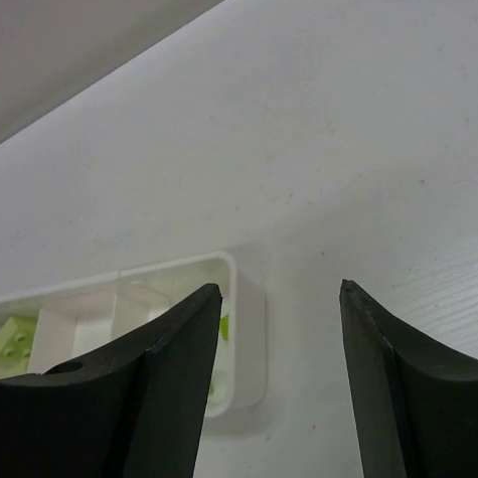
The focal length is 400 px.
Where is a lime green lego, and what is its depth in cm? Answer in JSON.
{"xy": [8, 351], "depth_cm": 35.0}
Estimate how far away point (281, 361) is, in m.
0.278
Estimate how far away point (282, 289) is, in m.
0.297
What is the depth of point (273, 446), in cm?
26.0
